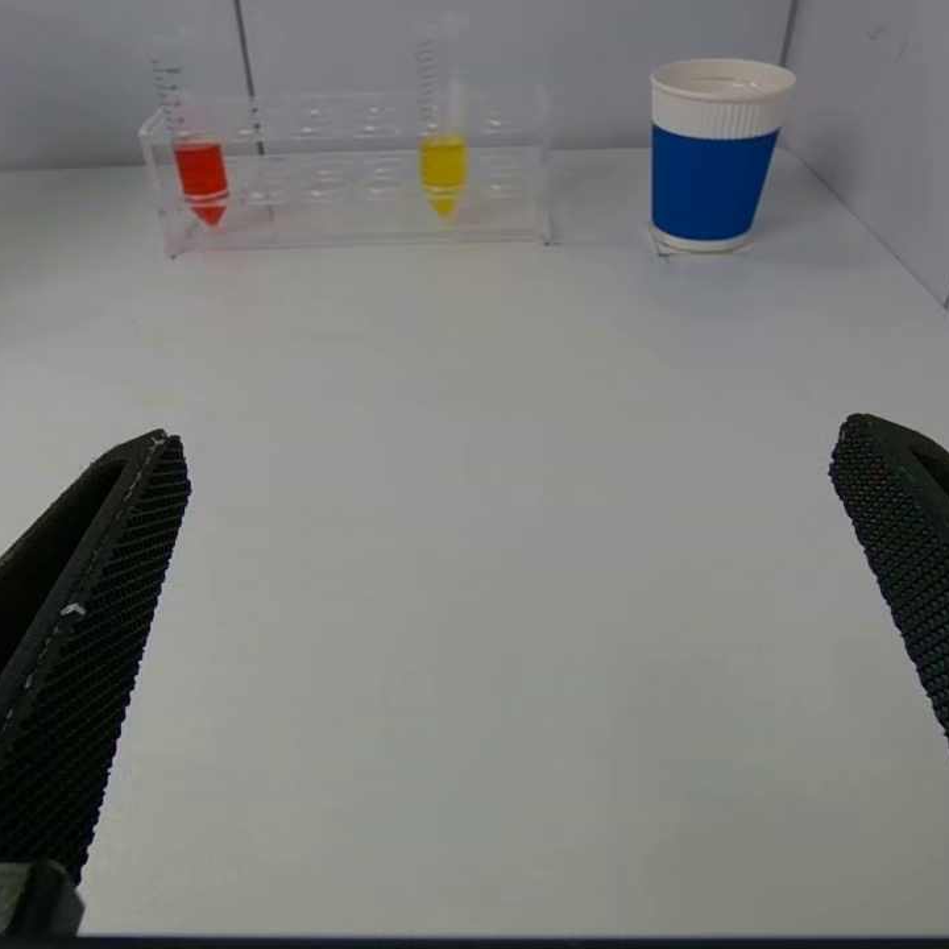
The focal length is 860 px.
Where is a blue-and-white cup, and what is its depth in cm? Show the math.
Location: (721, 96)
Edges: (722, 58), (722, 251)
Size in pixels = 251 - 58 = 193 px
True size ~ 10.9 cm
Distance = focal length * true size / size in pixels = 860 * 10.9 / 193 = 48.6 cm
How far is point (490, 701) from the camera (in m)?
0.26
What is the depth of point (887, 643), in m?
0.27
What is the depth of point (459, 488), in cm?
34.2
